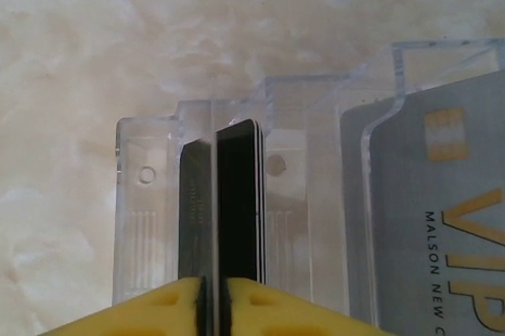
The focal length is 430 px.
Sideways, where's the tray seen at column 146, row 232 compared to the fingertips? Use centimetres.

Roughly 2.8 centimeters left.

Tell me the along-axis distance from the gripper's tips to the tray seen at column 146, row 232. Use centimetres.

Approximately 7.4 centimeters.

